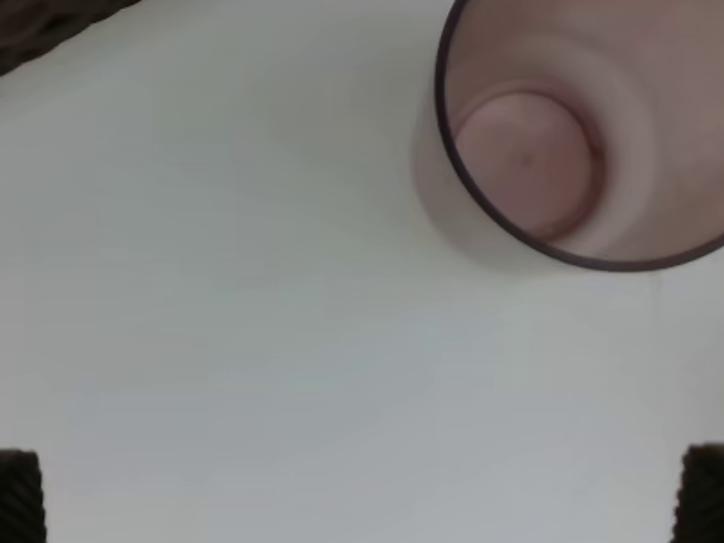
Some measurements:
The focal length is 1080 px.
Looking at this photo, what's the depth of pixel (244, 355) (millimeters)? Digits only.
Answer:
287
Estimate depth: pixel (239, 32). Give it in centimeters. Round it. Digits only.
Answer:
29
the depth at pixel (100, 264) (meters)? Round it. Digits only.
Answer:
0.29
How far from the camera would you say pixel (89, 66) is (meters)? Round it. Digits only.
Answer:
0.29
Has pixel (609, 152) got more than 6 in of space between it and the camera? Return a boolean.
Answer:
True
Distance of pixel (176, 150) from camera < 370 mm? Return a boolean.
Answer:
True
